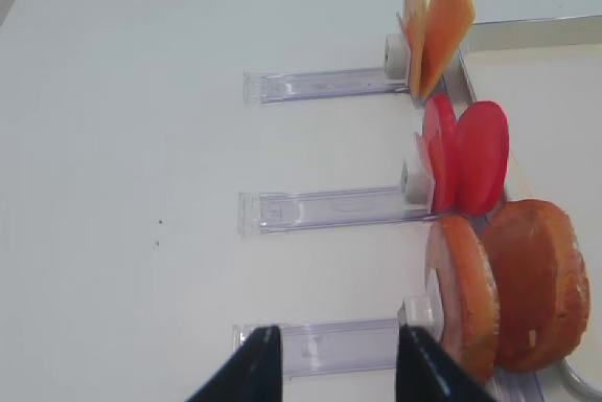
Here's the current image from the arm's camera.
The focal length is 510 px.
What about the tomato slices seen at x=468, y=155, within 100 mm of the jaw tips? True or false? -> false
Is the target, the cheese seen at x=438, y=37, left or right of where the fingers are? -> right
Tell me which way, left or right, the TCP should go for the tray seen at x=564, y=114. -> right
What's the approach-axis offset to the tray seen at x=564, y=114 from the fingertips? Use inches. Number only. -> 13.6
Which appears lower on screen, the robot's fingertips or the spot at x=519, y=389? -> the spot at x=519, y=389
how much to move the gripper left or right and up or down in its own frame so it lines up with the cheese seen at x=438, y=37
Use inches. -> 3.4 to the right; 2.4 up
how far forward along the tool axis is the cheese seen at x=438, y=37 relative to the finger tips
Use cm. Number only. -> 34.8
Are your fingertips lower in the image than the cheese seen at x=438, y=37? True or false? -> true
